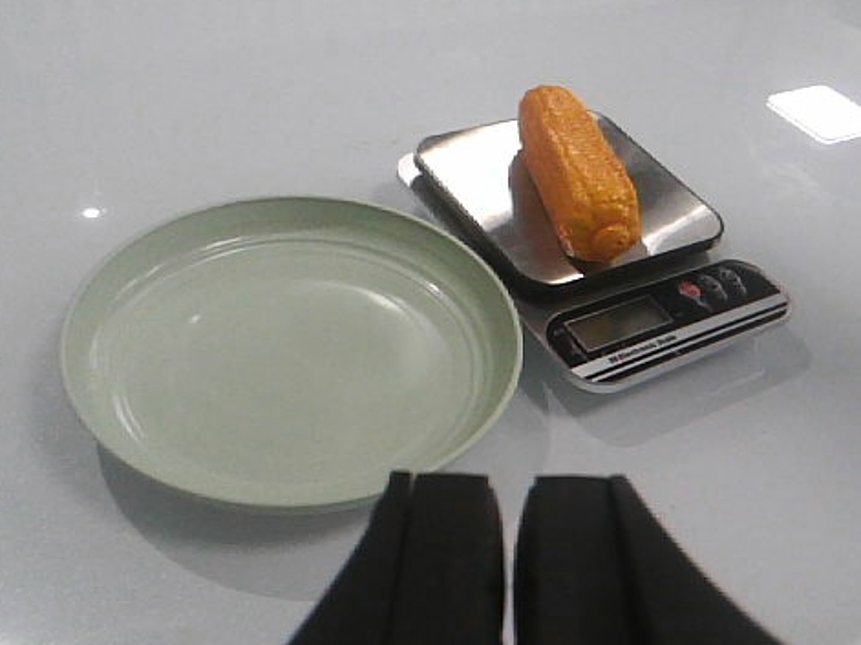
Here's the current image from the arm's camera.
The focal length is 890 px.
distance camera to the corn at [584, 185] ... 435 mm.
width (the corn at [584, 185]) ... 44 mm.
